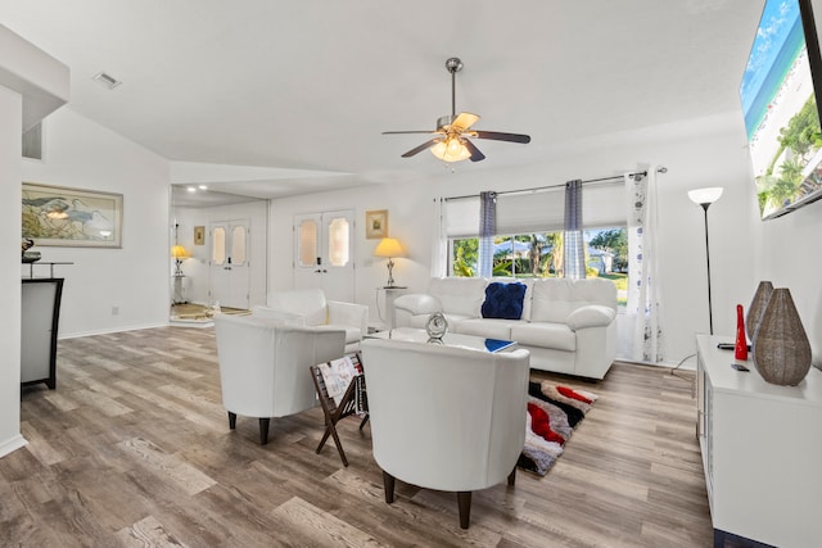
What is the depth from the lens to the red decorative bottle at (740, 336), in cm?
177.2
